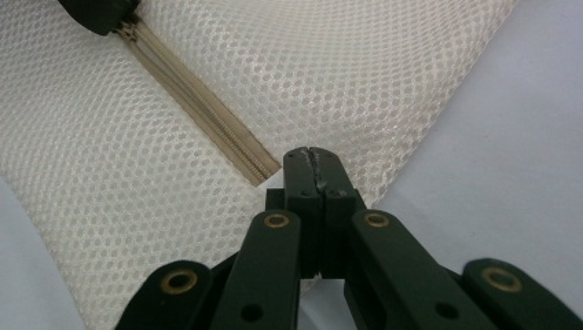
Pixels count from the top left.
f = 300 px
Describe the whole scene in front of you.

A cream-coloured mesh item, which looks like a fabric bag, lies on a plain pale surface, with a tan zipper running diagonally across it. Your dark gripper reaches in from the bottom with its jaws together near the zipper's lower end. Part of another black object shows at the top left, by the zipper's other end.

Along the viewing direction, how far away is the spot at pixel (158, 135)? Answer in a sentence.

The spot at pixel (158, 135) appears at a camera distance of 10.4 cm.

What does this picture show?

Your dark gripper is closed over the edge of a cream mesh fabric item with a tan zipper, lying on a pale surface.

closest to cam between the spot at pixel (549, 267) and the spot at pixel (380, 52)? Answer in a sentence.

Comparing how far the spot at pixel (549, 267) and the spot at pixel (380, 52) are from the camera, the nearer is the spot at pixel (549, 267).

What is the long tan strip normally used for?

Opening and closing fabric items

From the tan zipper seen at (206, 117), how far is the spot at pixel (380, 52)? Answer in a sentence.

distance from the tan zipper seen at (206, 117) to the spot at pixel (380, 52) is roughly 6.9 cm

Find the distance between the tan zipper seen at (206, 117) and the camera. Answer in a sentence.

The picture puts the tan zipper seen at (206, 117) at a depth of 10.9 cm.

